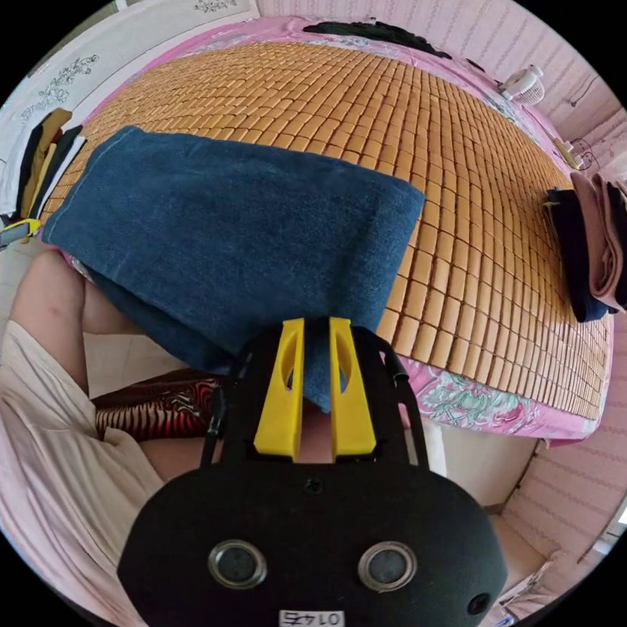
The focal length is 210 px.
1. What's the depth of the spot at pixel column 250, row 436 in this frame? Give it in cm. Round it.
About 6 cm.
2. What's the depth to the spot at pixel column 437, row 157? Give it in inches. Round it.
About 9 in.
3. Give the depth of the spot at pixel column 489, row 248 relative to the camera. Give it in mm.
About 207 mm.
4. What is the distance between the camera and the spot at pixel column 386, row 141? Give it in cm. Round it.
About 23 cm.
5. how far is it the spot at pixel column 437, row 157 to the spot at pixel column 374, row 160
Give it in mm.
About 110 mm.
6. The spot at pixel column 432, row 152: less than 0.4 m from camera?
Yes.
